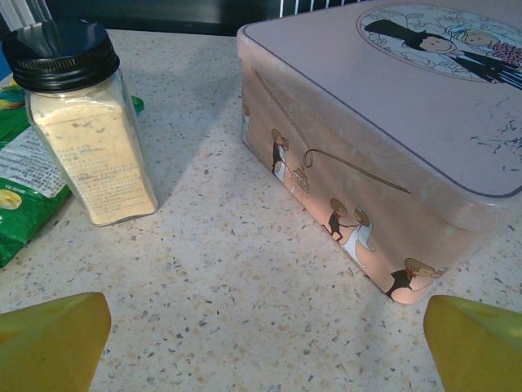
To place the pink tin at [383, 122] at the black-lidded spice jar, the robot would have to move it horizontally to the left in the image.
Left/right direction to push the green packet to the pink tin at [383, 122]: right.
Along the image's vertical axis, the pink tin at [383, 122] is displaced from the green packet in this direction: up.
